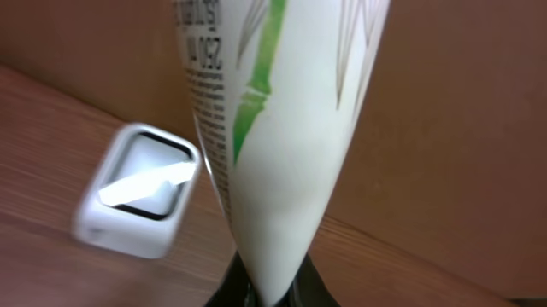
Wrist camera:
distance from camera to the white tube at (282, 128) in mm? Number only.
58

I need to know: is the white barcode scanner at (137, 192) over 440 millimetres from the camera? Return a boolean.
false

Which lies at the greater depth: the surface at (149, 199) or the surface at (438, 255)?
surface at (438, 255)

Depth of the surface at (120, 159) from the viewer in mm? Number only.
298

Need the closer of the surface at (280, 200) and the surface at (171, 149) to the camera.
surface at (280, 200)

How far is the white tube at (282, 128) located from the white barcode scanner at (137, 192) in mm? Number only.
284

